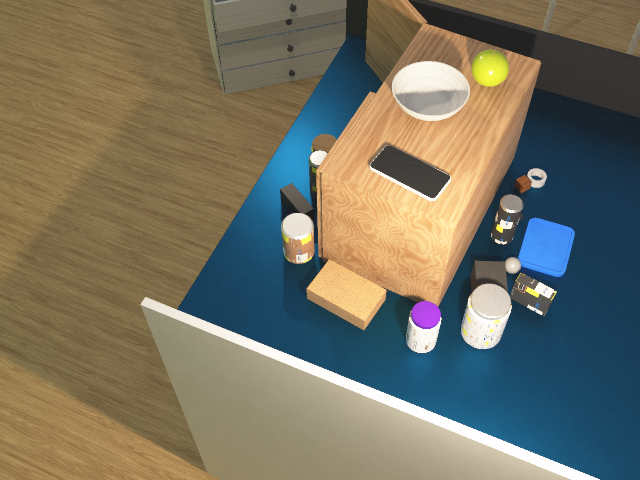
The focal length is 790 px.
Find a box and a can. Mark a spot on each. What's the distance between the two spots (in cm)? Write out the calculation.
Box: at (532, 294), depth ≈ 174.1 cm
Can: at (298, 238), depth ≈ 177.4 cm
Gap across the image ≈ 53.1 cm
Depth gap = 177.4 - 174.1 = 3.3 cm
Straight-line distance = sqrt(gap across the image^2 + depth gap^2) = sqrt(53.1^2 + 3.3^2) = 53.2 cm
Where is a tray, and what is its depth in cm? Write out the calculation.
Position in the image: (546, 247)
Edges: (523, 240), (569, 253)
Size in pixels = sqrt((569 - 523)^2 + (253 - 240)^2) = 48 px
Real size ≈ 11.0 cm
Depth = focal length * real size / size in pixels = 790 * 11.0 / 48 = 181.0 cm
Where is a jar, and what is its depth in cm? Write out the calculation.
Position in the image: (486, 316)
Edges: (466, 309), (506, 322)
Size in pixels = sqrt((506 - 466)^2 + (322 - 309)^2) = 42 px
Real size ≈ 8.5 cm
Depth = focal length * real size / size in pixels = 790 * 8.5 / 42 = 159.9 cm
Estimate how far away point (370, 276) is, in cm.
181.4
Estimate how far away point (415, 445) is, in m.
1.602
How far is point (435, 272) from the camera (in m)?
1.671
